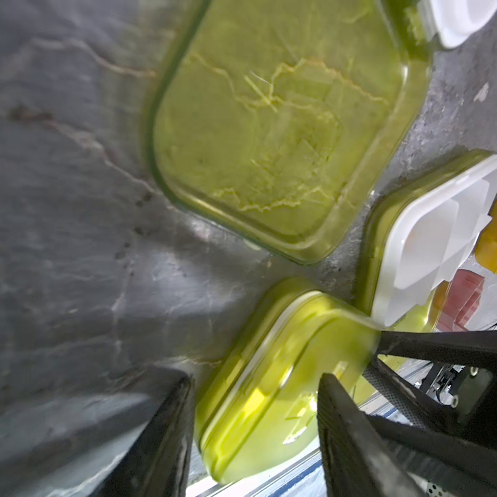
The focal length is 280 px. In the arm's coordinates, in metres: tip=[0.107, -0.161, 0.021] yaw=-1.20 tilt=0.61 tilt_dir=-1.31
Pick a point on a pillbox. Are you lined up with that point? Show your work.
Pillbox: pixel (267, 387)
Where the gripper would land if lowered vertically: (255, 394)
Offset right in the picture ≈ 0.001 m
Offset up in the picture ≈ 0.008 m
Picture right, in the arm's axes = (cos(yaw), sin(yaw)) = (cos(-1.20), sin(-1.20)) = (0.362, -0.932)
Picture up, in the arm's axes = (-sin(yaw), cos(yaw)) = (0.932, 0.362)
Move = offset right * picture right + offset up * picture up = 0.001 * (0.362, -0.932) + 0.008 * (0.932, 0.362) = (0.008, 0.002) m
Target = tip + move = (0.107, -0.161) + (0.008, 0.002) = (0.115, -0.159) m
Distance to move = sqrt(0.008^2 + 0.002^2) = 0.008 m
Lined up (within 0.02 m)? 0.008 < 0.02, so yes
